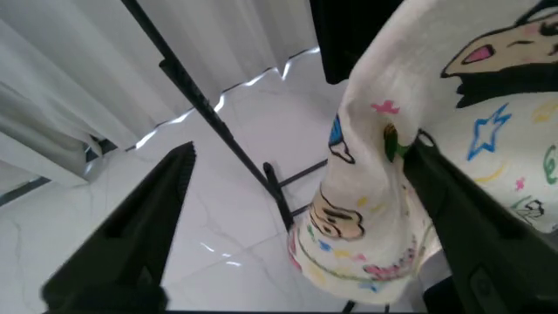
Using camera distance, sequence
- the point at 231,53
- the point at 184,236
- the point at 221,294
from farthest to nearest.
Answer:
the point at 231,53
the point at 184,236
the point at 221,294

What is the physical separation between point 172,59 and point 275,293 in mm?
816

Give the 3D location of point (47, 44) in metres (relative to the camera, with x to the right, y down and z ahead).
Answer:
(-0.883, -0.443, 1.077)

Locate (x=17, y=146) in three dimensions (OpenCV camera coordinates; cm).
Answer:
(-116.4, -5.7, 125.9)

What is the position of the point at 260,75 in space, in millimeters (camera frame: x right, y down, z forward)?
(-90, -460, 1553)

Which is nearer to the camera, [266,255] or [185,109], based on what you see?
[266,255]

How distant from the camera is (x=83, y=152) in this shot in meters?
1.548

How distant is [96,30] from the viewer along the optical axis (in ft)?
3.602

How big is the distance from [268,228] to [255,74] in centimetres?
84.6

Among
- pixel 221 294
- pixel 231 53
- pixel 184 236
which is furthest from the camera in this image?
pixel 231 53

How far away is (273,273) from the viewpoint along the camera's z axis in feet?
3.360

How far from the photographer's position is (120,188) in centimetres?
145.4

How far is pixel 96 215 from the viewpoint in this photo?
4.620 ft

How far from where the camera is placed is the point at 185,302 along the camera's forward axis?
1.054 meters

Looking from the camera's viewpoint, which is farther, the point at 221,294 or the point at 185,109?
the point at 185,109

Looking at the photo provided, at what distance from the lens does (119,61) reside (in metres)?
1.223

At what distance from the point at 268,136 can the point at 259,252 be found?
546 millimetres

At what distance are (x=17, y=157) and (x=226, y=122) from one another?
969mm

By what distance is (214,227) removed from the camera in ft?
3.895

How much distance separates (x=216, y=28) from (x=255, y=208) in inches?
32.45

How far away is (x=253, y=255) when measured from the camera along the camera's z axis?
1.080 m

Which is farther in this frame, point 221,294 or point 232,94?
point 232,94

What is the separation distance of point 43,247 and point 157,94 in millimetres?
951
